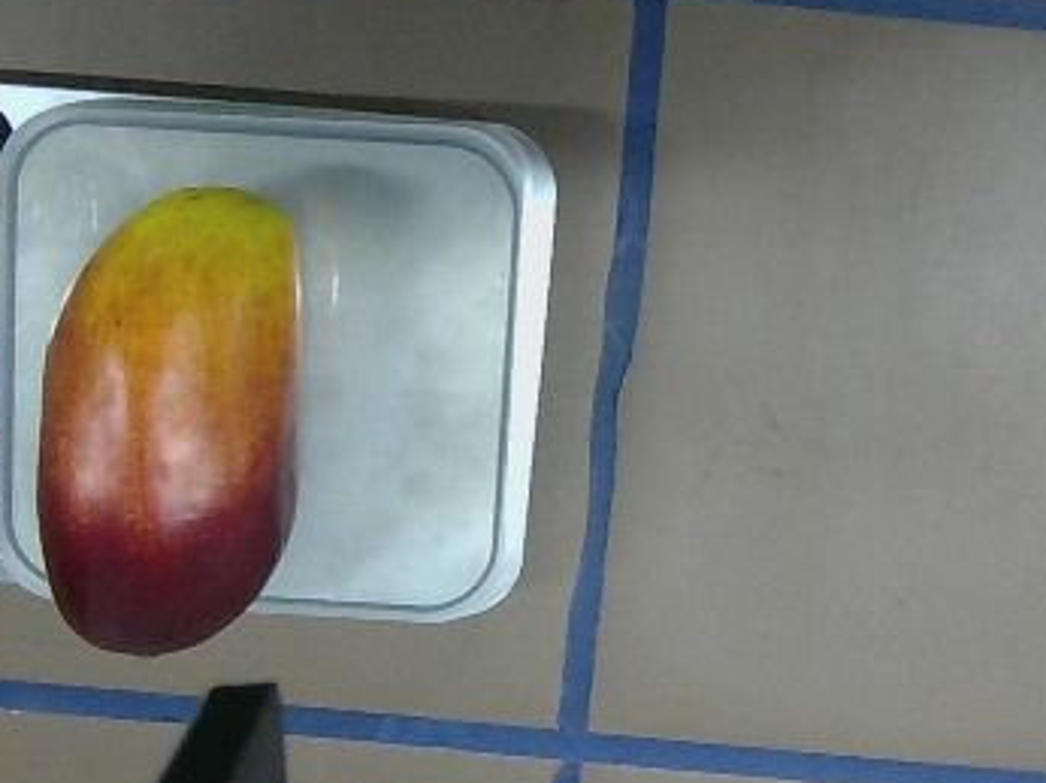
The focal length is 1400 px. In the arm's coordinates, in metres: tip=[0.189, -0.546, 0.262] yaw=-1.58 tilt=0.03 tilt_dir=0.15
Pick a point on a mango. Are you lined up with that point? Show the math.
Mango: pixel (170, 352)
Where the gripper would land: (643, 320)
Error right in the image: about -0.114 m
Error up in the image: about 0.010 m (measured in the arm's xy plane; from this camera angle, the point appears below the landing spot)
Image right, in the arm's axes = (cos(yaw), sin(yaw)) = (cos(-1.58), sin(-1.58)) = (-0.009, -1.000)
Image up, in the arm's axes = (-sin(yaw), cos(yaw)) = (1.000, -0.009)
Move = error right * image right + error up * image up = -0.114 * (-0.009, -1.000) + 0.010 * (1.000, -0.009) = (0.011, 0.114) m
Target = tip + move = (0.189, -0.546) + (0.011, 0.114) = (0.200, -0.432) m
Distance to move = sqrt(0.011^2 + 0.114^2) = 0.115 m
Lined up (within 0.02 m)? 0.115 >= 0.02, so no
